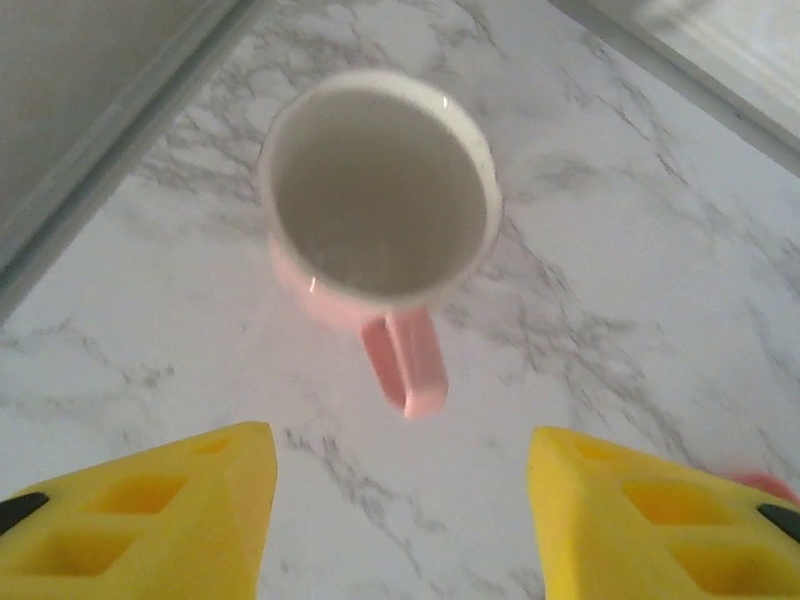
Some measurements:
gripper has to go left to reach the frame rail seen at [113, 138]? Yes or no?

Yes.

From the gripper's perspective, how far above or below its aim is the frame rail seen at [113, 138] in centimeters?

1.9 cm up.

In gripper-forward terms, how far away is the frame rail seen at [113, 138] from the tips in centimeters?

19.6 cm.

